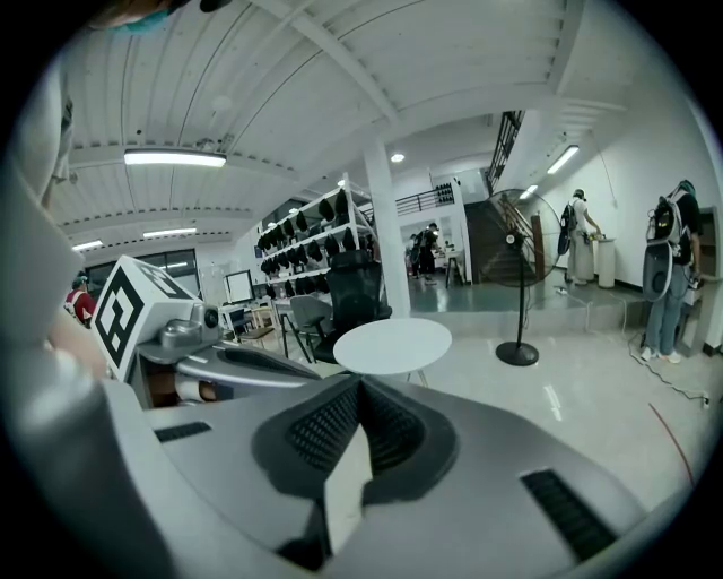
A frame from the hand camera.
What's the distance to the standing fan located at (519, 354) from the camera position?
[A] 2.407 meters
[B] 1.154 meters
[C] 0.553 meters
B

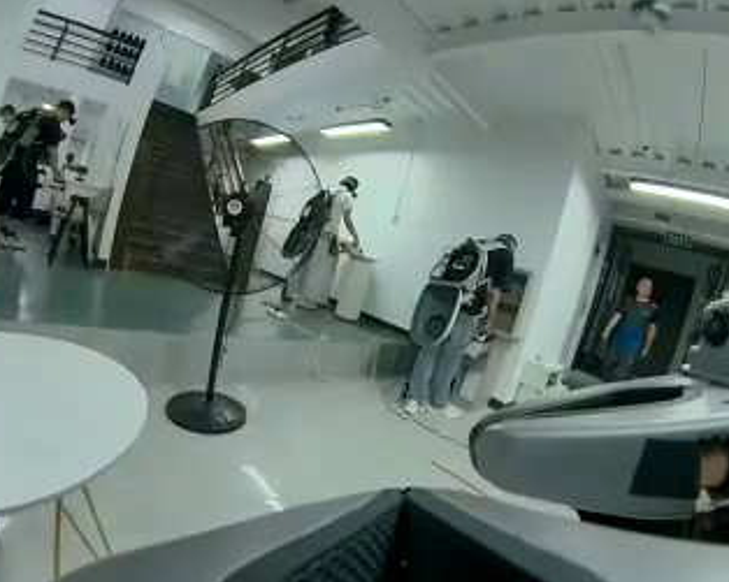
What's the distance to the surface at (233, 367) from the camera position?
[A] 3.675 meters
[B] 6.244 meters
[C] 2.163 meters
C

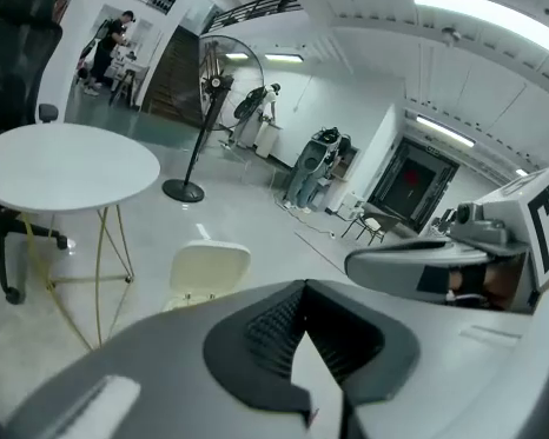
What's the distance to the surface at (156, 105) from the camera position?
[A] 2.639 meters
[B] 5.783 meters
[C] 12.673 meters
A

